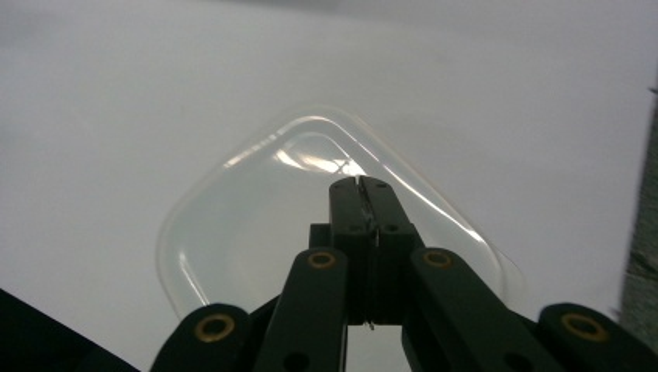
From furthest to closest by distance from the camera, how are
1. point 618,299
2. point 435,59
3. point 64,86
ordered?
point 64,86 > point 435,59 > point 618,299

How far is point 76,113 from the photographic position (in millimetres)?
271

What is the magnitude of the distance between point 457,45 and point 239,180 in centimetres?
16.9

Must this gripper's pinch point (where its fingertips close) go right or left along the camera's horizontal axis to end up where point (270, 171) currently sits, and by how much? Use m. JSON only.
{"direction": "left", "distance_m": 0.047}

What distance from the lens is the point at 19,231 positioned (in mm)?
250

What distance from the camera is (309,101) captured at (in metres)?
0.231

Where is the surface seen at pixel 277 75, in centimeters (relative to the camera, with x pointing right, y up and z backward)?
(-3.7, 8.0, -24.3)

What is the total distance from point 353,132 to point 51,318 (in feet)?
0.782

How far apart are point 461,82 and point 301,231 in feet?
0.450

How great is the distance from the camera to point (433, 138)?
0.206 m

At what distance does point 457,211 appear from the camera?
0.191 m

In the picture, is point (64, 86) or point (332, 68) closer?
point (332, 68)

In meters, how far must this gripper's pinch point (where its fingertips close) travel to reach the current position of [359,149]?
0.106

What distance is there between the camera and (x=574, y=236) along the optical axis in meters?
0.176

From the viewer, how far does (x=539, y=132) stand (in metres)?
0.195

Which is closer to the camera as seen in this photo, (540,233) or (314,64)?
(540,233)

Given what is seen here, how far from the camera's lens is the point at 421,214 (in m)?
0.194

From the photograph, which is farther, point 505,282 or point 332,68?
point 332,68

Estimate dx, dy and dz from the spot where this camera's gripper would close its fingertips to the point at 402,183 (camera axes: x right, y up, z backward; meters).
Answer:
(0.035, 0.008, -0.089)

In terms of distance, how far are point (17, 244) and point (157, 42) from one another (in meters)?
0.186

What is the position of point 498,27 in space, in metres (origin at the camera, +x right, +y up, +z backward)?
(0.111, 0.104, -0.218)

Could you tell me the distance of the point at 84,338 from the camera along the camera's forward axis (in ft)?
0.718

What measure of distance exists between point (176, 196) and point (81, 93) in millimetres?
137

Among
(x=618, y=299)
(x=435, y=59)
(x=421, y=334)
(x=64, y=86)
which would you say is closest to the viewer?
(x=421, y=334)

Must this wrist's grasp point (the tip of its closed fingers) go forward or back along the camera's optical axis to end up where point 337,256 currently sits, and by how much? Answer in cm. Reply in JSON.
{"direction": "back", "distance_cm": 3.9}

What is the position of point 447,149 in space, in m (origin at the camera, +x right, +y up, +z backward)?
(0.072, 0.022, -0.203)

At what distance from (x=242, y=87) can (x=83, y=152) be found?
136mm
